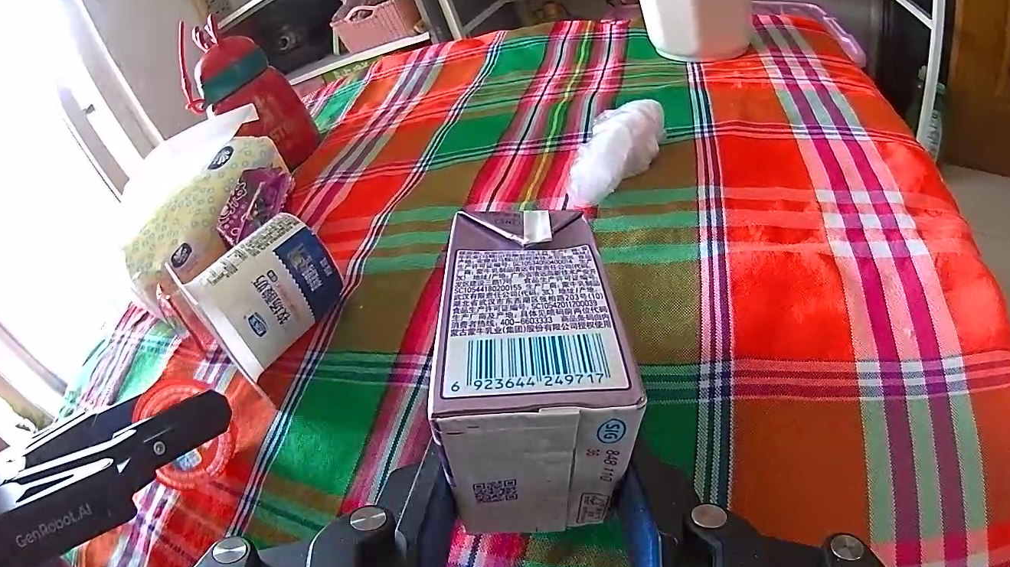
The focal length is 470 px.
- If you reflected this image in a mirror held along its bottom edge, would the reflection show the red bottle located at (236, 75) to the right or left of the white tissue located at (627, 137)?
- Left.
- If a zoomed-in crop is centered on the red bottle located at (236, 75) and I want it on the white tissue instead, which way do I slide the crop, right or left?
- Right.
